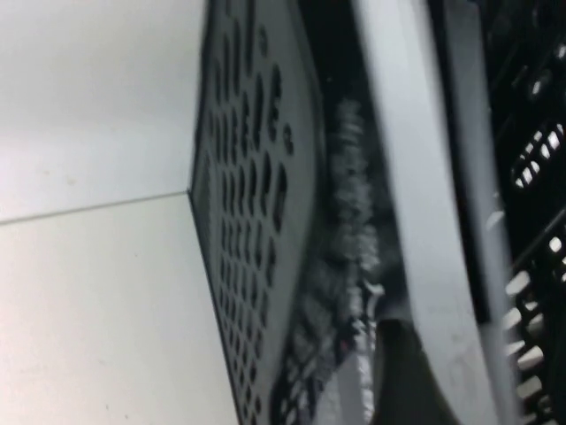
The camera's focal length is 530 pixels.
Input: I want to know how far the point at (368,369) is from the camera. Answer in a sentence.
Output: The camera is separated from the point at (368,369) by 5.7 in.
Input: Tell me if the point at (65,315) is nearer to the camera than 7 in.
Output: No
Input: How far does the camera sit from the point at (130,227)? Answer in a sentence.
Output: The camera sees the point at (130,227) at a depth of 15.7 in.
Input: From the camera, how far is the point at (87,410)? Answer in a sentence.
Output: Relative to the camera, the point at (87,410) sits at a depth of 14.0 in.
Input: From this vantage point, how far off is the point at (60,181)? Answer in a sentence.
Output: The depth of the point at (60,181) is 14.8 in.
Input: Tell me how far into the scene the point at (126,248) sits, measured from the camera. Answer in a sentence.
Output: The depth of the point at (126,248) is 15.5 in.
